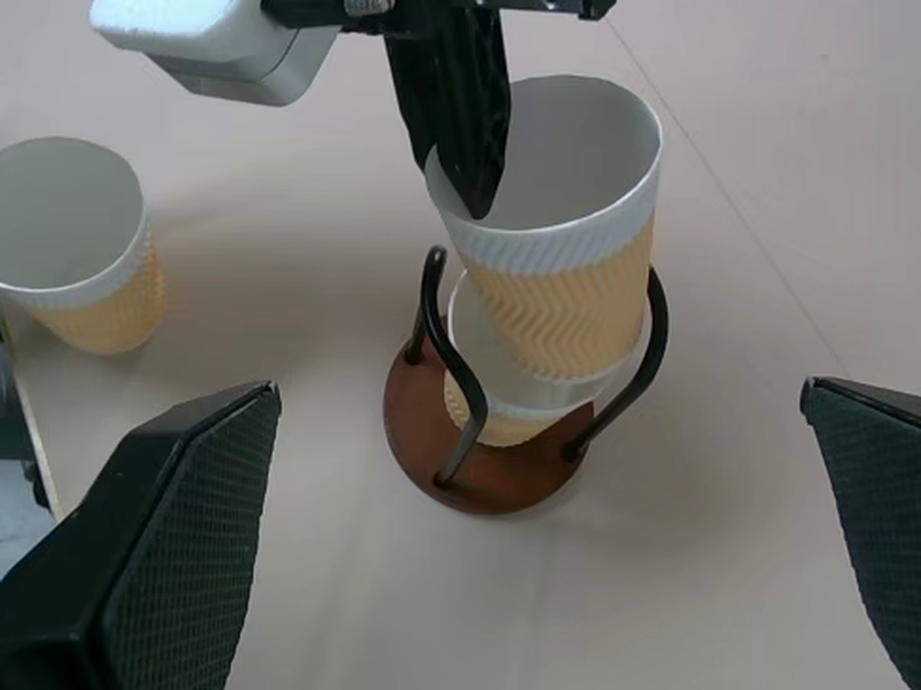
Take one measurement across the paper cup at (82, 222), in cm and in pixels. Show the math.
Actual span ≈ 7.1 cm
Endpoints: (22, 304), (126, 165)
Span in the image = √((126 − 22)² + (304 − 165)²) = 174 px
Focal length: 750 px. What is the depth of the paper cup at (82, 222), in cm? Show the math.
Depth = focal length × actual span ÷ span in the image = 750 × 7.1 ÷ 174 = 30.6 cm
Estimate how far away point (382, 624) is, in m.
0.319
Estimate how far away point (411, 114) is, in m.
0.207
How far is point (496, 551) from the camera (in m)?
0.336
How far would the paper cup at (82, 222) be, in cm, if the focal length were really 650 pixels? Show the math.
Depth = focal length × actual span ÷ span in the image = 650 × 7.1 ÷ 174 = 26.5 cm
